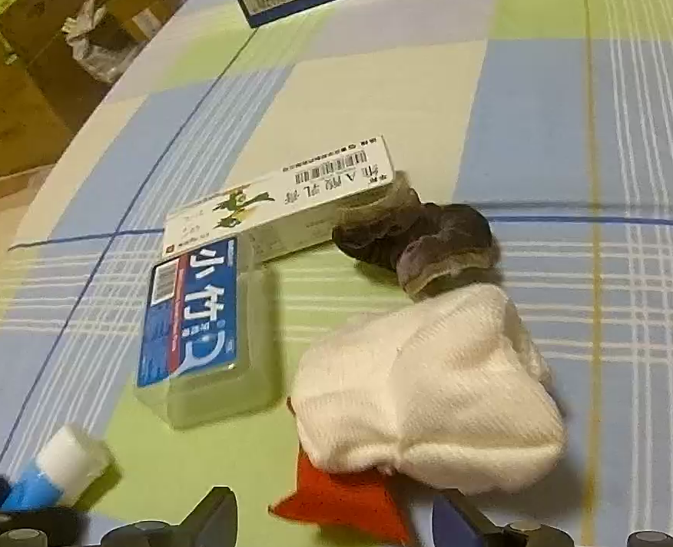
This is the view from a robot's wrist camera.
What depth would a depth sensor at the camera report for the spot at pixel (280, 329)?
It's 10.2 in away.

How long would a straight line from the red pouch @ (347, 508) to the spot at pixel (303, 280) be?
approx 5.0 in

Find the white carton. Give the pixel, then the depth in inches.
(282, 200), 11.0 in

